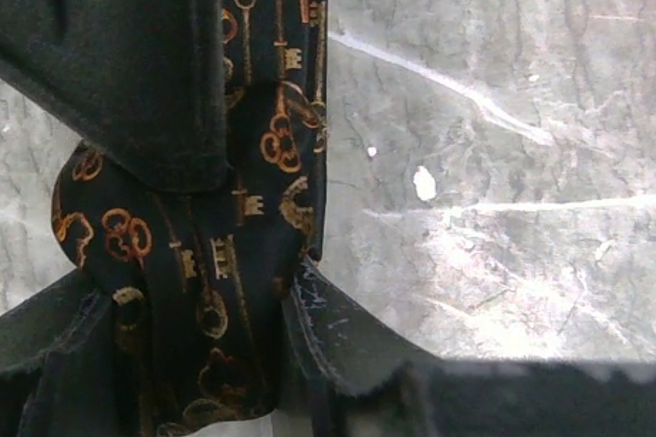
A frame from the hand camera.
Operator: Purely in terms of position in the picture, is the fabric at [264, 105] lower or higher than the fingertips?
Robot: Higher.
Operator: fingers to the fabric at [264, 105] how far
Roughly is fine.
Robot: About 45 mm.
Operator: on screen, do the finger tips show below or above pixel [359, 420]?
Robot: Above.
